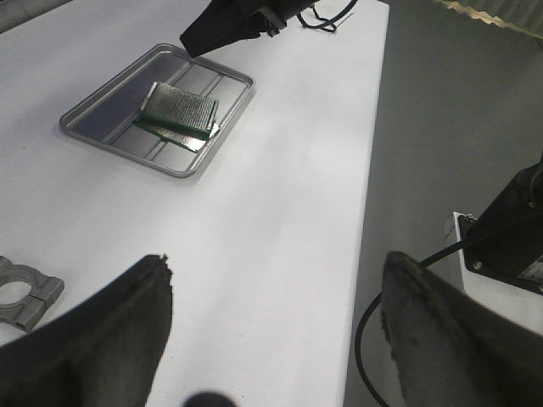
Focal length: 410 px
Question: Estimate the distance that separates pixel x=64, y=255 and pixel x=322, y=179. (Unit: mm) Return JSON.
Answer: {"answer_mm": 274}

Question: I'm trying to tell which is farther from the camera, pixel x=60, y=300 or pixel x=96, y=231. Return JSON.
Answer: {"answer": "pixel x=96, y=231"}

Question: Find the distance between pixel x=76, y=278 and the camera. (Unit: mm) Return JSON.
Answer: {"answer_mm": 315}

